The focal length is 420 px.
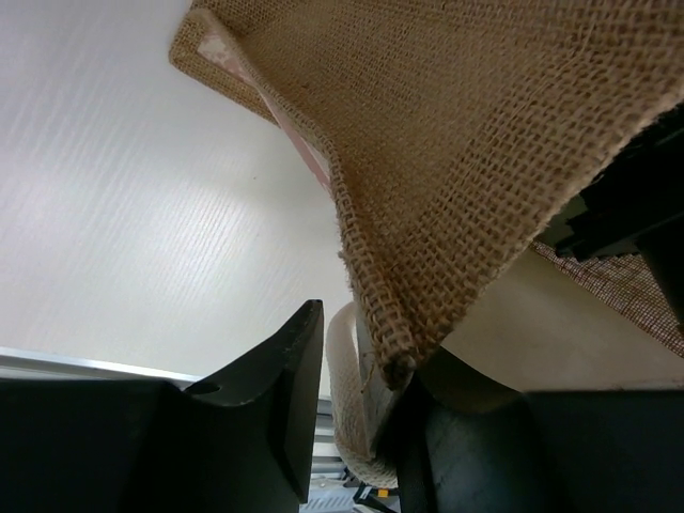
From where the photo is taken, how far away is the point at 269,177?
304mm

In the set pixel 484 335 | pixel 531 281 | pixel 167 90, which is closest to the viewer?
pixel 484 335

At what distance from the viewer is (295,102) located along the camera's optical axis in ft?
0.478

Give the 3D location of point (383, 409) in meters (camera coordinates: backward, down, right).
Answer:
(-0.086, 0.031, 0.007)

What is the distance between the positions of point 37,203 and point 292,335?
0.711 ft

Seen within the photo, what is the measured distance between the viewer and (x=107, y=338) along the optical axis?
294 millimetres

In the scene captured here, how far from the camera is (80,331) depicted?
0.929 feet

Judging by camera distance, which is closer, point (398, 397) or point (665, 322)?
point (398, 397)

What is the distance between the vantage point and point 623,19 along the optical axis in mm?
72

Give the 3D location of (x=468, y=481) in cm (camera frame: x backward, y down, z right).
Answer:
(-4.7, 2.6, 1.4)

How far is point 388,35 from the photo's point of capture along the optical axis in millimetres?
130

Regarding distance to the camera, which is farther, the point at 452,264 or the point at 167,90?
the point at 167,90

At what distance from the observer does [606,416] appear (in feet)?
0.106

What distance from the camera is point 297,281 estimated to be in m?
0.356

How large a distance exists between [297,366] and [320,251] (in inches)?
10.48

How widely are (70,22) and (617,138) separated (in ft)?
0.845

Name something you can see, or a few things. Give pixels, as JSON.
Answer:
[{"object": "cream handle", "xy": [344, 397]}]

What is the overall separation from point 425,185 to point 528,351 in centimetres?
15.4
